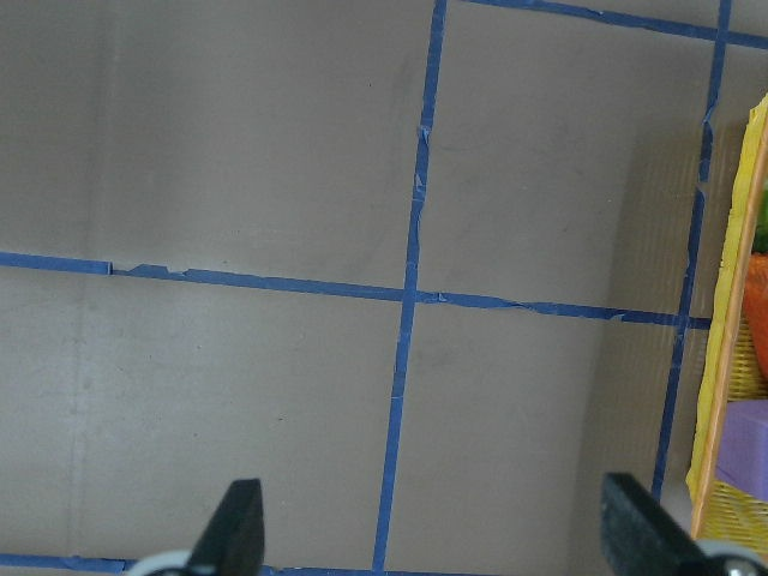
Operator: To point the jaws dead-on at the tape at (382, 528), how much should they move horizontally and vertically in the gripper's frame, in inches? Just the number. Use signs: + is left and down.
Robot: (0.7, 6.7)
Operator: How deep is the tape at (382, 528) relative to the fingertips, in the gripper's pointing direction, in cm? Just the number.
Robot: 28.9
